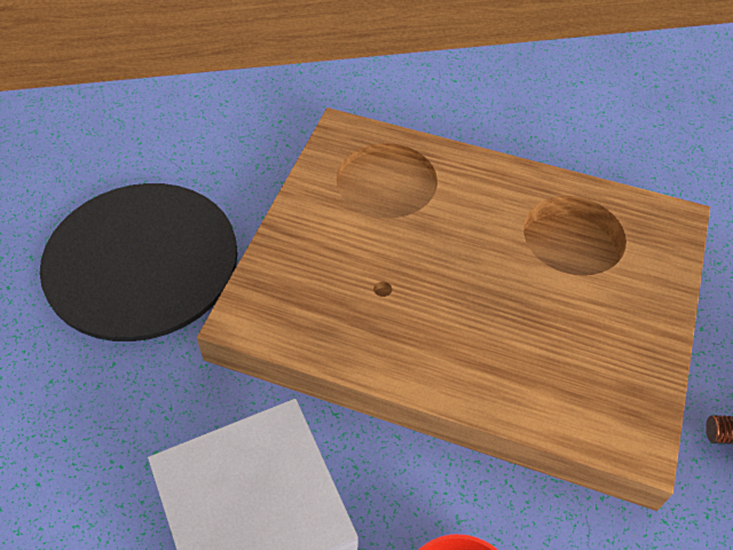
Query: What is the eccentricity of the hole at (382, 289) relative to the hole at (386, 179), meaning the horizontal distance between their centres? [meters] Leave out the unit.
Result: 0.07
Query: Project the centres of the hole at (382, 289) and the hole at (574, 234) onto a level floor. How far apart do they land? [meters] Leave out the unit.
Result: 0.10
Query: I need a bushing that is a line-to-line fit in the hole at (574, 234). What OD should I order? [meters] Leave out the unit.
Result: 0.05
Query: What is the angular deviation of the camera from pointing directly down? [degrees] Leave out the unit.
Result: 36
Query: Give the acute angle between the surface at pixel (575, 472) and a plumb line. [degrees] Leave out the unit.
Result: 0
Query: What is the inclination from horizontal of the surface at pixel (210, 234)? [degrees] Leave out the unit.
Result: 0
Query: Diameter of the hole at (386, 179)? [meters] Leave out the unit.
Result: 0.05
